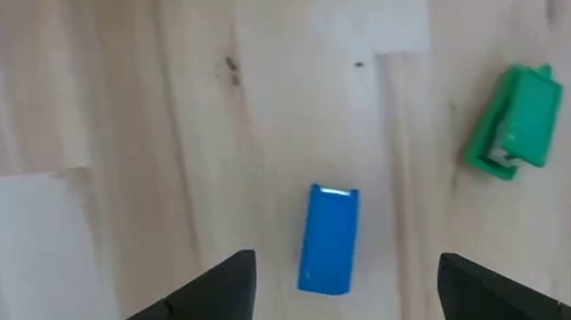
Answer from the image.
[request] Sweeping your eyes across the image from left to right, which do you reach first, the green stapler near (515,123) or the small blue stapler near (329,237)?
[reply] the small blue stapler
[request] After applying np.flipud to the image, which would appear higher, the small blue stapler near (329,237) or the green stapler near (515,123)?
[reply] the small blue stapler
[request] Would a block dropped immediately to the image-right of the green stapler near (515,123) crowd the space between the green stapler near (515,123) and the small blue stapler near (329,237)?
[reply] no
